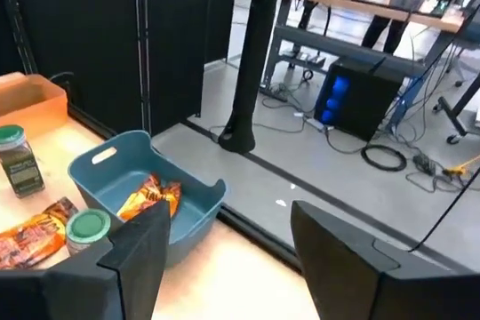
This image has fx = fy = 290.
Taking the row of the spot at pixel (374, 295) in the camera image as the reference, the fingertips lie above it.
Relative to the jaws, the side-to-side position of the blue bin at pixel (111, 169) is 16.1cm left.
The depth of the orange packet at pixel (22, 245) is 37.0cm.
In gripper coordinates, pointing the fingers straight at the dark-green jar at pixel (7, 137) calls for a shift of 28.0cm left and 5.0cm down.
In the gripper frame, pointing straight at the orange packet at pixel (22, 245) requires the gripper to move down.
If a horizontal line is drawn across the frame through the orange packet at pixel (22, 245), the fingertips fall above it.
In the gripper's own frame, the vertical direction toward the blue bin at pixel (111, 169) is down.
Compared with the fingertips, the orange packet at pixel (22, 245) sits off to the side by 24.7cm left.
